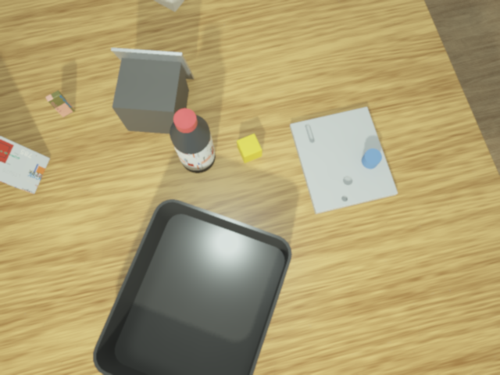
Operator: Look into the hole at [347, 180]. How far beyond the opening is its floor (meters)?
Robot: 0.007 m
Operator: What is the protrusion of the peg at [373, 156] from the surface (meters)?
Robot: 0.022 m
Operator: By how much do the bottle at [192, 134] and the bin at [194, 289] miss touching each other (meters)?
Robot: 0.067 m
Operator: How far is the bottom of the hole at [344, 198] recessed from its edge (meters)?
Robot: 0.009 m
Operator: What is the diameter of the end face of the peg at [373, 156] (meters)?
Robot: 0.027 m
